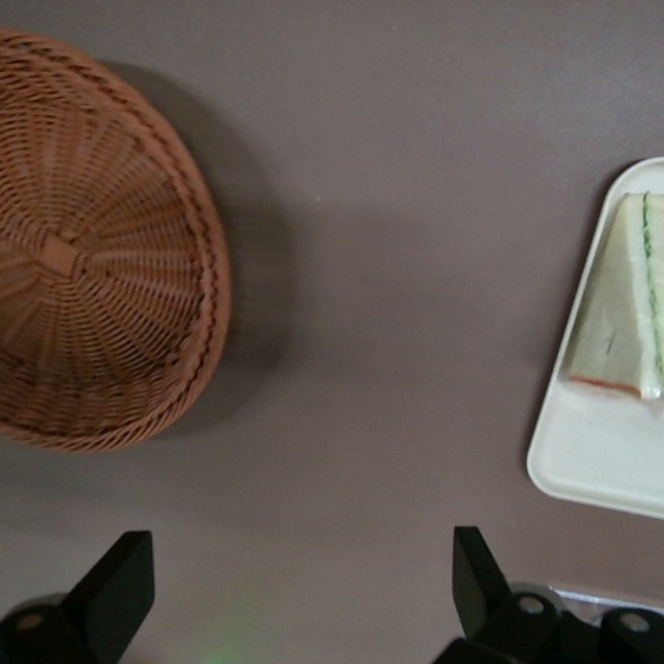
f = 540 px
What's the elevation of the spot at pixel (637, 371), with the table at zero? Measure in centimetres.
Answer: Its height is 9.4 centimeters.
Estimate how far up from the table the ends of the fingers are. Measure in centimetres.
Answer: I'd estimate 25.1 centimeters.
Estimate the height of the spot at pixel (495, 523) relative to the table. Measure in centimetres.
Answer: It's 0.0 centimeters up.
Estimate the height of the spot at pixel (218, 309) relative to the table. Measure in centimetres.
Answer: It's 5.2 centimeters up.
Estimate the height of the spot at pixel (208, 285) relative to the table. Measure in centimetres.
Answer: Its height is 5.3 centimeters.
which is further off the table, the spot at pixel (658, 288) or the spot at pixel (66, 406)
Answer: The spot at pixel (658, 288) is higher.
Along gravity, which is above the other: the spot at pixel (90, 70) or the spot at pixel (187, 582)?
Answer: The spot at pixel (90, 70) is higher.
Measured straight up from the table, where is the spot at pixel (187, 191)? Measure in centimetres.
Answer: It's 5.3 centimeters up.
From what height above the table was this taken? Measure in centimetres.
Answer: The camera is at 38.8 centimeters.
